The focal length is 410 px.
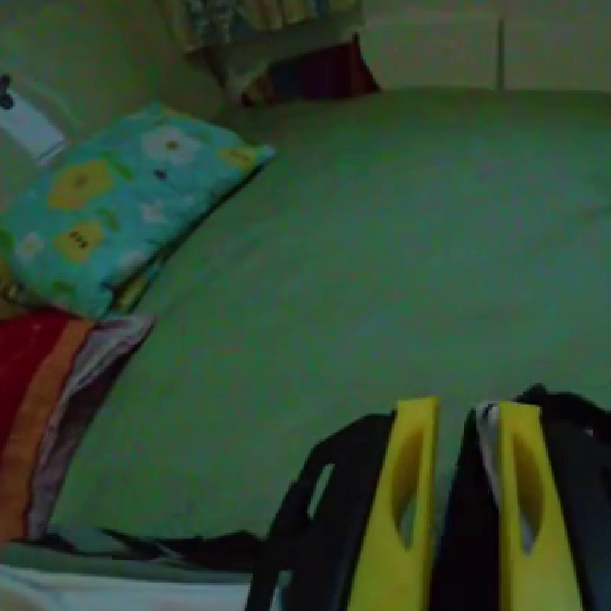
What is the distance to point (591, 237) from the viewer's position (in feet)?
1.737

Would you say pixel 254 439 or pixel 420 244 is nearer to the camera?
pixel 254 439

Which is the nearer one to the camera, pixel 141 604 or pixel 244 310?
pixel 141 604

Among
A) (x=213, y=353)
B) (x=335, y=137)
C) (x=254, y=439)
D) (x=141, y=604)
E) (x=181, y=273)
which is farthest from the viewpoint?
(x=335, y=137)

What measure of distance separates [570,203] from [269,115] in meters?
1.144

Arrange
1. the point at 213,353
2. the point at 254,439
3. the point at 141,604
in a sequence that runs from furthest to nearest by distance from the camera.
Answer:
the point at 213,353
the point at 254,439
the point at 141,604

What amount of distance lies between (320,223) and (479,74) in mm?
901

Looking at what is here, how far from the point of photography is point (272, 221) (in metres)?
0.854

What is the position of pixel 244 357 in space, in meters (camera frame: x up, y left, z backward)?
(-0.067, 0.084, -0.582)

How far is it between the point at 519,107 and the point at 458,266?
0.756 metres

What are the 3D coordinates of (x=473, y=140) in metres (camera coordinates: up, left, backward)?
(0.398, -0.347, -0.892)

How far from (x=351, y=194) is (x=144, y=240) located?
1.335 feet

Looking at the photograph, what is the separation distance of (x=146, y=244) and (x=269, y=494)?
1.943ft

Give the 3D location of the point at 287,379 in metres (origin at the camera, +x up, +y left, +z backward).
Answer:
(-0.089, 0.024, -0.519)

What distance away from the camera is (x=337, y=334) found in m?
0.542

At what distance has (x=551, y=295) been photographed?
0.465 meters

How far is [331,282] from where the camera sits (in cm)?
63.0

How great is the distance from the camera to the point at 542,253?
0.531 metres

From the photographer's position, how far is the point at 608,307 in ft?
1.380

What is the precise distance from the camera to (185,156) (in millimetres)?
988

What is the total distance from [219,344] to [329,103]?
3.516 ft

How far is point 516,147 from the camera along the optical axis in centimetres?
81.8
